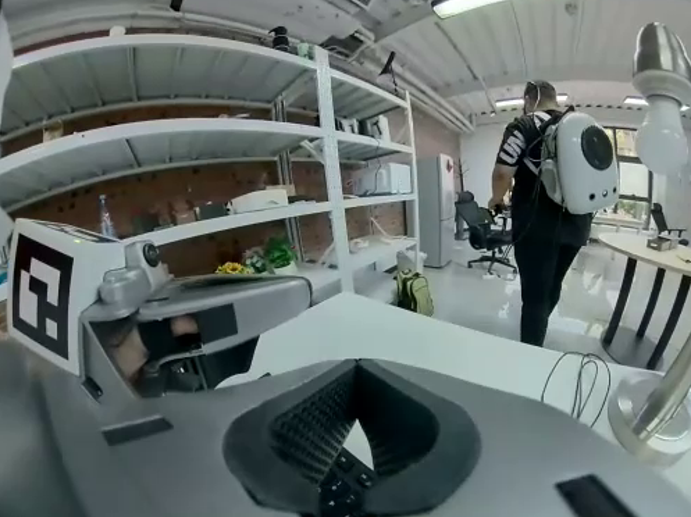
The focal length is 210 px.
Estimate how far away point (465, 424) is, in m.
0.061
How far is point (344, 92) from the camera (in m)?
1.332
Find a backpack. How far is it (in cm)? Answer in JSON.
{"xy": [413, 291], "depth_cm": 164.2}
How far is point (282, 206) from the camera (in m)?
0.983
